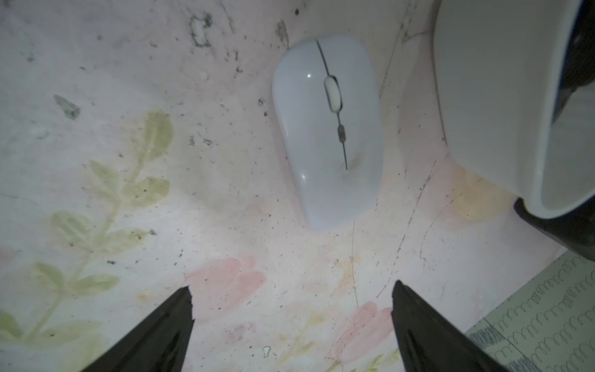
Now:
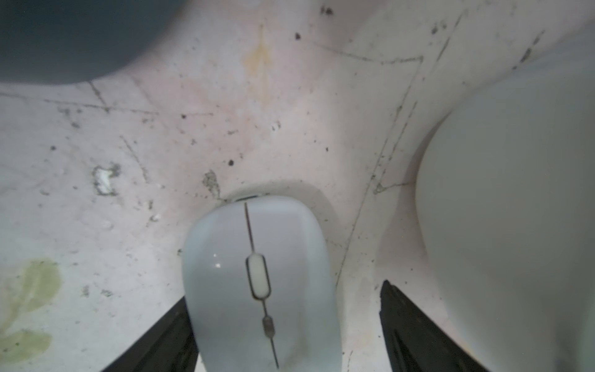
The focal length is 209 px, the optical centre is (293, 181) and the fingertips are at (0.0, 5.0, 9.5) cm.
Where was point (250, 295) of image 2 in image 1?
[328, 108]
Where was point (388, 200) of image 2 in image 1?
[411, 48]
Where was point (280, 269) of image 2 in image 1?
[347, 90]
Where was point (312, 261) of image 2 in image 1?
[368, 85]
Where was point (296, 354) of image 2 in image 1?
[359, 158]
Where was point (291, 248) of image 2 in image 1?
[354, 73]
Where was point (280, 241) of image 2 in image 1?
[347, 67]
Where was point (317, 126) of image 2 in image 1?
out of view
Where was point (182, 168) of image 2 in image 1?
[260, 18]
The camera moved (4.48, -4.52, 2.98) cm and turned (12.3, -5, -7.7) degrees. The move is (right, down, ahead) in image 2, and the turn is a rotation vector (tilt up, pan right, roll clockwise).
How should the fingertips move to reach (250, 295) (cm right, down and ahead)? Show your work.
Same point in image 1: (328, 108)
Lens distortion: small, but non-square pixels can throw off triangulation
Depth by eye: about 7.4 cm
Right of the camera: about -1.5 cm
Down from the camera: about 3.8 cm
From the fingertips = (right, down, depth) - fingertips = (-1.5, 3.8, 7.4) - (0.0, 5.0, 9.5) = (-1.5, -1.2, -2.1) cm
Would closing now pinch that exact spot? no
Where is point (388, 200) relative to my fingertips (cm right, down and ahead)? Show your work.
Same point in image 1: (411, 48)
Lens distortion: small, but non-square pixels can throw off triangulation
Depth by eye: about 10.2 cm
Right of the camera = (x - centre x) * depth / focal length = (388 - 293) * 10.2 / 209 = 4.6 cm
Down from the camera = (y - centre y) * depth / focal length = (200 - 181) * 10.2 / 209 = 0.9 cm
From the fingertips = (right, down, depth) - fingertips = (4.6, 0.9, 10.2) - (0.0, 5.0, 9.5) = (4.6, -4.1, 0.7) cm
Would closing now pinch that exact spot? no
